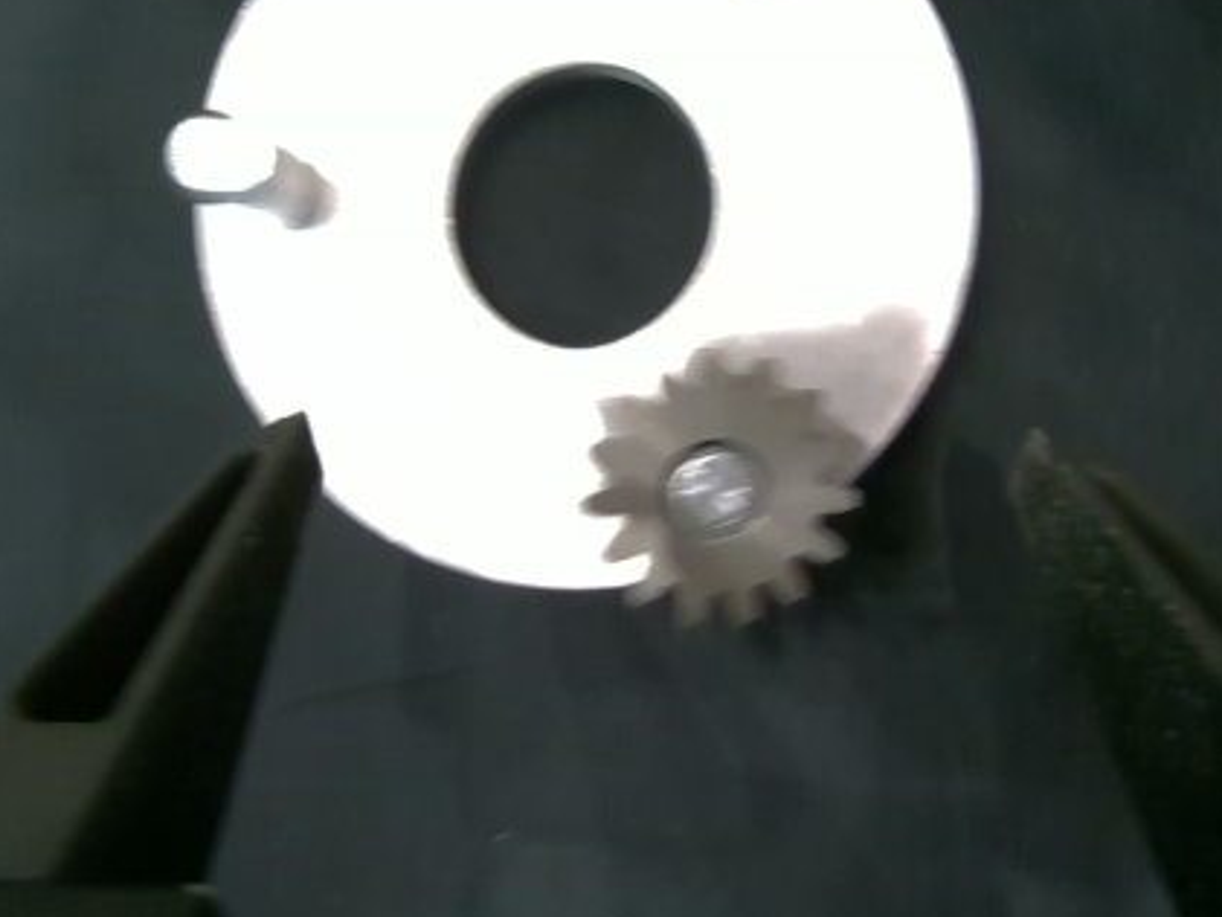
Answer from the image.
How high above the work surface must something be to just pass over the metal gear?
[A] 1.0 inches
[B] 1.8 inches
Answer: [B]
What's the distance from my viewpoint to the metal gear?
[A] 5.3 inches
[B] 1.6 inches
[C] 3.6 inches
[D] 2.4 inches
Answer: [A]
